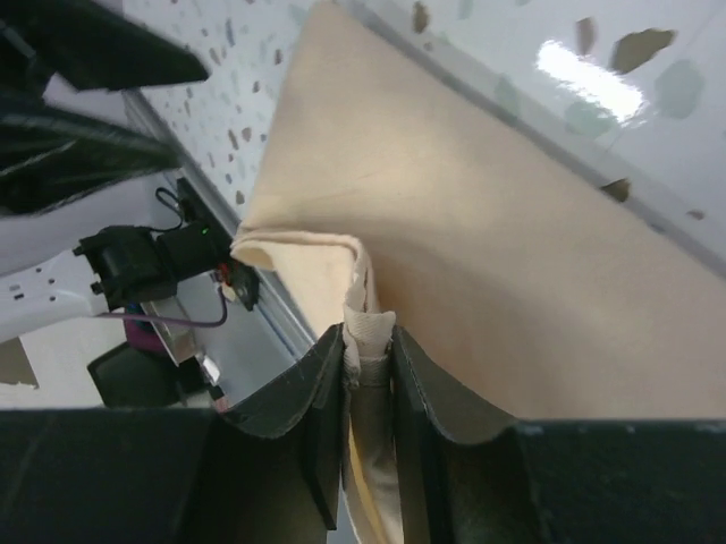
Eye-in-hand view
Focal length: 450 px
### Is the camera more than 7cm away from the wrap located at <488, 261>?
yes

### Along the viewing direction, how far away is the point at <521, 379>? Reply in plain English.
I'd estimate 17.3cm.

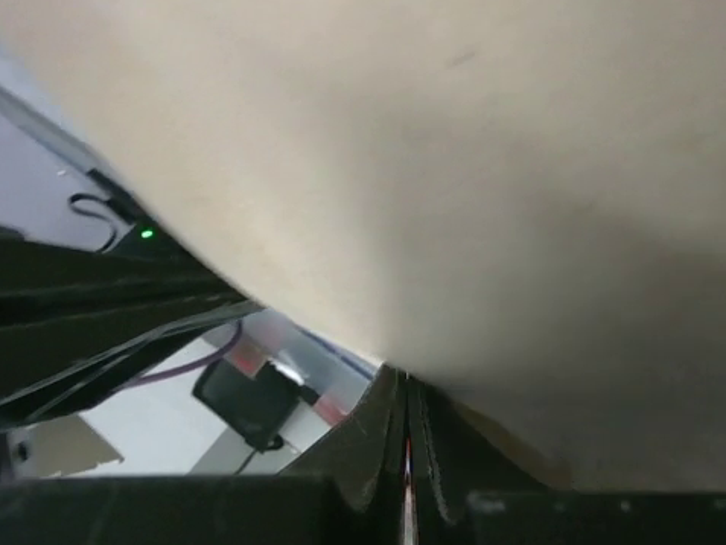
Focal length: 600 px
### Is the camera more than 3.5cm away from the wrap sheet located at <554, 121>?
yes

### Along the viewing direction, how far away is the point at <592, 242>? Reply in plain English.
I'd estimate 7.9cm.

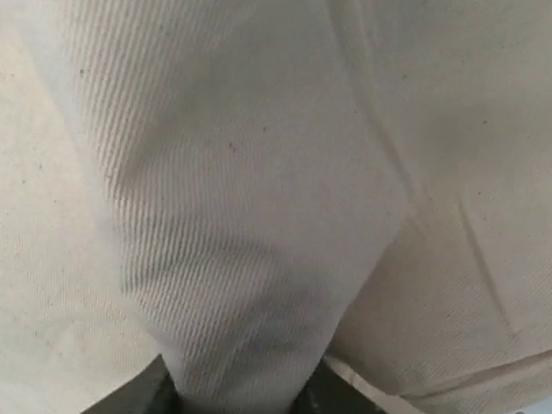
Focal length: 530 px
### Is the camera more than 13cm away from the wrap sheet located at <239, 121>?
no

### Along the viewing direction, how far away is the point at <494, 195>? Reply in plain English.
I'd estimate 13.4cm.

